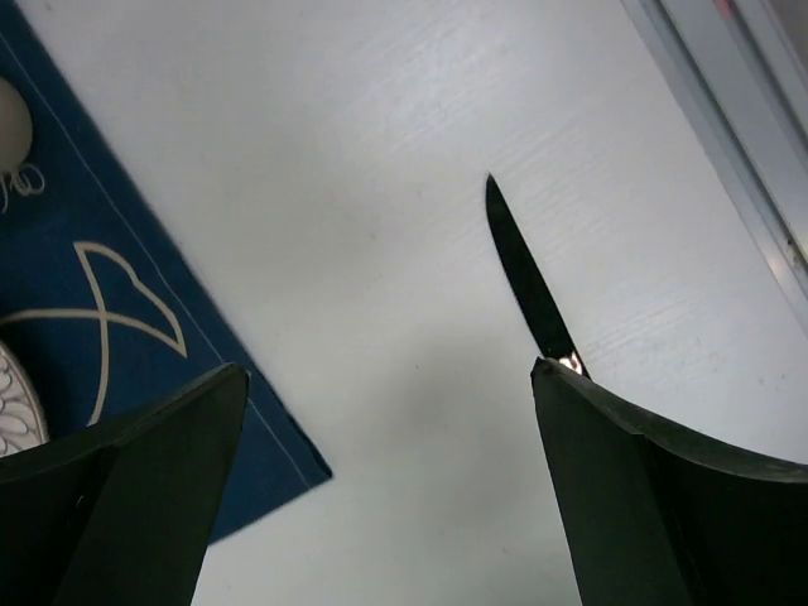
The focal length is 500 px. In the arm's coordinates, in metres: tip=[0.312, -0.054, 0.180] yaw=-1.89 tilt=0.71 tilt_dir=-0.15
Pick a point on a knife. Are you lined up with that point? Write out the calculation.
Knife: pixel (539, 309)
Where the gripper would land if lowered straight down: (436, 293)
Gap right in the picture ≈ 0.060 m
Gap up in the picture ≈ -0.011 m
Picture right, in the arm's axes = (cos(yaw), sin(yaw)) = (cos(-1.89), sin(-1.89)) = (-0.314, -0.949)
Picture up, in the arm's axes = (-sin(yaw), cos(yaw)) = (0.949, -0.314)
Move = gap right × picture right + gap up × picture up = 0.060 × (-0.314, -0.949) + (-0.011) × (0.949, -0.314) = (-0.029, -0.053) m
Goal = tip + move = (0.312, -0.054) + (-0.029, -0.053) = (0.283, -0.107) m
Distance to move = √((-0.029)² + (-0.053)²) = 0.060 m
Lined up (within 0.02 m)? 0.060 ≥ 0.02, so no
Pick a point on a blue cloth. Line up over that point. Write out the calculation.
Blue cloth: pixel (110, 325)
Where the gripper would land if lowered straight down: (436, 293)
Gap right in the picture ≈ -0.216 m
Gap up in the picture ≈ -0.022 m
Picture right, in the arm's axes = (cos(yaw), sin(yaw)) = (cos(-1.89), sin(-1.89)) = (-0.314, -0.949)
Picture up, in the arm's axes = (-sin(yaw), cos(yaw)) = (0.949, -0.314)
Move = gap right × picture right + gap up × picture up = -0.216 × (-0.314, -0.949) + (-0.022) × (0.949, -0.314) = (0.047, 0.212) m
Goal = tip + move = (0.312, -0.054) + (0.047, 0.212) = (0.359, 0.158) m
Distance to move = √(0.047² + 0.212²) = 0.217 m
Already lined up (within 0.02 m)? 0.217 ≥ 0.02, so no
